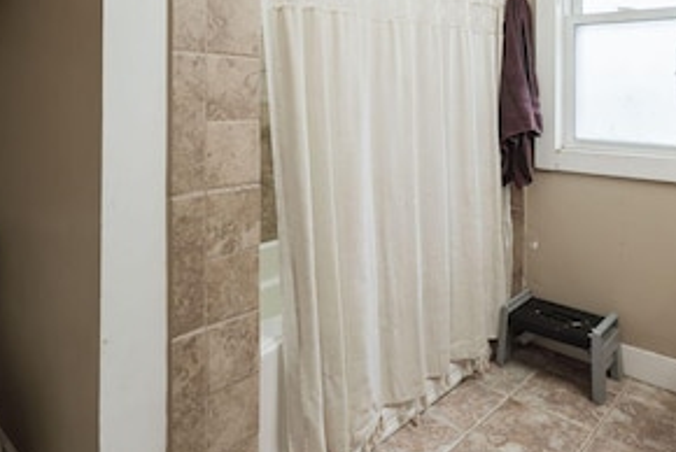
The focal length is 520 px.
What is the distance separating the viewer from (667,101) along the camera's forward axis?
2002 mm

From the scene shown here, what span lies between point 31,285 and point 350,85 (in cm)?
100

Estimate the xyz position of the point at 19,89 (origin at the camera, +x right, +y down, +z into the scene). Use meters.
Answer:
(-0.82, -0.37, 1.32)

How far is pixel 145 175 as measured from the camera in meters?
1.07

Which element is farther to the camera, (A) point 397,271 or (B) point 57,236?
(A) point 397,271

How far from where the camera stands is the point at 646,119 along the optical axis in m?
2.07

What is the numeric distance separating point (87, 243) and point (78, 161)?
0.56 feet

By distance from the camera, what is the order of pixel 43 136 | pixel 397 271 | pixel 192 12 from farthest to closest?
pixel 397 271
pixel 43 136
pixel 192 12

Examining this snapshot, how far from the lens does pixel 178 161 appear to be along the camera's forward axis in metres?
1.11

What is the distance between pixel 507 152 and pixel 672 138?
66 centimetres

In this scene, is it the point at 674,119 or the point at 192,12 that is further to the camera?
the point at 674,119

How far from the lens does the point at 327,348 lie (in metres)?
1.63

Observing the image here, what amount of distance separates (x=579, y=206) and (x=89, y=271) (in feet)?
6.51

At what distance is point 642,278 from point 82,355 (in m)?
2.05

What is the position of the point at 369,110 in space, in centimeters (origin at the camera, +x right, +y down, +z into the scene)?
(11, -40, 166)

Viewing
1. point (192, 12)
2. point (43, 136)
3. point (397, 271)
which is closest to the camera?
point (192, 12)

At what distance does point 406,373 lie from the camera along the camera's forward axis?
1958 mm

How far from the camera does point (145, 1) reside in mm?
988

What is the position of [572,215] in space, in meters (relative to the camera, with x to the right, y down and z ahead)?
(1.06, -0.08, 2.31)

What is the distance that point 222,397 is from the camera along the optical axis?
1.32 metres

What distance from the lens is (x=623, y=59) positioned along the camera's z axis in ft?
6.82

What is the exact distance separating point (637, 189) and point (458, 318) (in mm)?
920

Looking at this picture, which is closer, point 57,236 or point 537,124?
point 57,236
